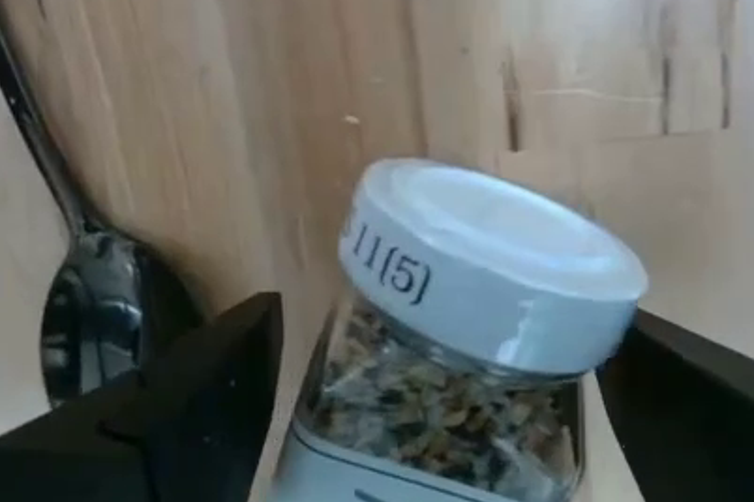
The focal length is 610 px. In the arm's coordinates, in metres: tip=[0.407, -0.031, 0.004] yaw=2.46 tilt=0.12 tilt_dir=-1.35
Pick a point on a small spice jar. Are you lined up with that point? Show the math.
Small spice jar: pixel (439, 384)
Spot straight below the gripper: (442, 323)
Error right in the image: about -0.001 m
Error up in the image: about 0.004 m
Image right, in the arm's axes = (cos(yaw), sin(yaw)) = (cos(2.46), sin(2.46)) = (-0.777, 0.630)
Image up, in the arm's axes = (-sin(yaw), cos(yaw)) = (-0.630, -0.777)
Move = error right * image right + error up * image up = -0.001 * (-0.777, 0.630) + 0.004 * (-0.630, -0.777) = (-0.002, -0.004) m
New position = tip + move = (0.407, -0.031) + (-0.002, -0.004) = (0.405, -0.035) m
Distance to move = sqrt((-0.002)^2 + (-0.004)^2) = 0.004 m
Lined up (within 0.02 m)? 0.004 < 0.02, so yes
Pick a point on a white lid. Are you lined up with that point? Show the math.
White lid: pixel (486, 261)
Spot straight below the gripper: (442, 323)
Error right in the image: about 0.004 m
Error up in the image: about 0.022 m
Image right, in the arm's axes = (cos(yaw), sin(yaw)) = (cos(2.46), sin(2.46)) = (-0.777, 0.630)
Image up, in the arm's axes = (-sin(yaw), cos(yaw)) = (-0.630, -0.777)
Move = error right * image right + error up * image up = 0.004 * (-0.777, 0.630) + 0.022 * (-0.630, -0.777) = (-0.017, -0.015) m
New position = tip + move = (0.407, -0.031) + (-0.017, -0.015) = (0.390, -0.046) m
Distance to move = sqrt((-0.017)^2 + (-0.015)^2) = 0.023 m
Lined up (within 0.02 m)? 0.023 >= 0.02, so no
